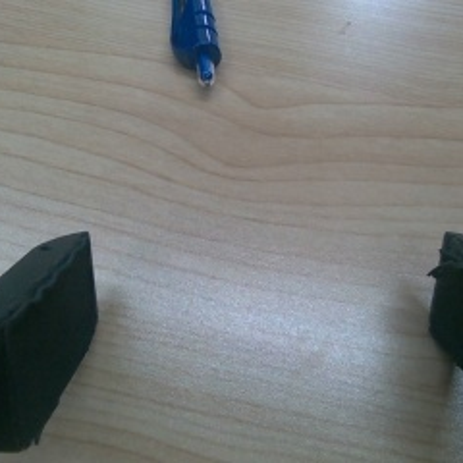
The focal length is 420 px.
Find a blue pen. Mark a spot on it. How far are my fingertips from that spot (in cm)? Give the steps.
Where the fingertips would meet: at (260, 255), depth ≈ 11.2 cm
Blue pen: at (195, 37), depth ≈ 13.7 cm
Ahead = object depth − fingertip depth = 13.7 − 11.2 = 2.5 cm
Right of the fingertips ≈ -1.9 cm
Down from the fingertips ≈ -7.0 cm
Total distance = √(ahead² + right² + down²) = √(2.5² + (-1.9)² + (-7.0)²) = 7.7 cm
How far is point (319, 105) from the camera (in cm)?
13.6
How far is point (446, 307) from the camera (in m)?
0.083
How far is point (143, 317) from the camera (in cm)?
10.3
